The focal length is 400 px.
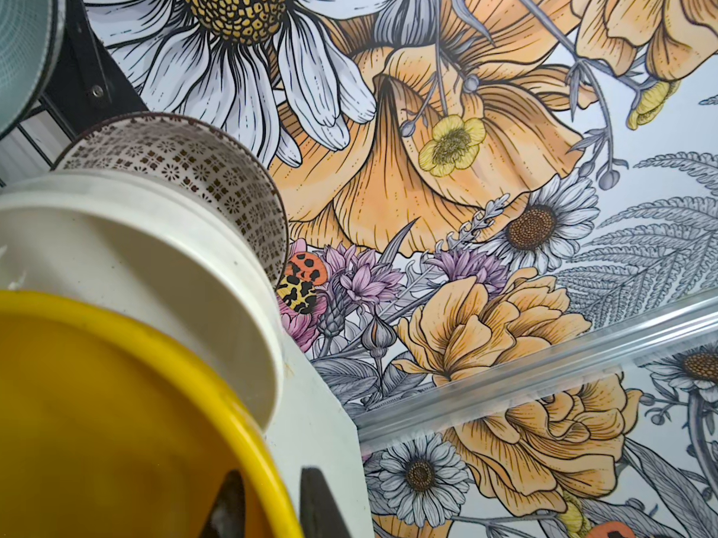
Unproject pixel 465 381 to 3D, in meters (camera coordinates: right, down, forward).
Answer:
(0.146, 0.154, 0.629)

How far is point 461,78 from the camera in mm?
396

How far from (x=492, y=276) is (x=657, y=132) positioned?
200mm

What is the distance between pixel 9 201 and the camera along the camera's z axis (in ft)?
0.267

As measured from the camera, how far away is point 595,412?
576 mm

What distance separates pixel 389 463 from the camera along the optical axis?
0.616 meters

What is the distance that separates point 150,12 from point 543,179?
16.44 inches

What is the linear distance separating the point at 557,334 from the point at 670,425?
0.137 meters

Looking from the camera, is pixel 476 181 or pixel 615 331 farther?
pixel 615 331

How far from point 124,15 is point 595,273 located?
0.581 metres

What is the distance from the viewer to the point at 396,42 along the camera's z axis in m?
0.366

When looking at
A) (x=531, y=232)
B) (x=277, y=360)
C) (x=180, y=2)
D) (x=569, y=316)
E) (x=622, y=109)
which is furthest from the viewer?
(x=569, y=316)

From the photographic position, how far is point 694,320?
59.8 centimetres

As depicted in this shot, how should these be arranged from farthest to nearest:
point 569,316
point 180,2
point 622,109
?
point 569,316
point 622,109
point 180,2

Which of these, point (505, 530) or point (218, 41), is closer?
point (218, 41)

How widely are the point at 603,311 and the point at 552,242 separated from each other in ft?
0.467

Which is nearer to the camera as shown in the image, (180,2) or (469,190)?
(180,2)

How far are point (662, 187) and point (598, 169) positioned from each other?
0.078m

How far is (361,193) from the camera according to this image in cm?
44.1

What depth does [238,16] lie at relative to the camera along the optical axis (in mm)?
326

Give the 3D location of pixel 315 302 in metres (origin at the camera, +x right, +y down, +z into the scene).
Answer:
(-0.061, 0.041, 0.512)

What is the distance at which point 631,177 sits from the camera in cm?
49.3

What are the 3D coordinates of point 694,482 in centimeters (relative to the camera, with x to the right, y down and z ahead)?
(33.6, 20.5, 50.0)
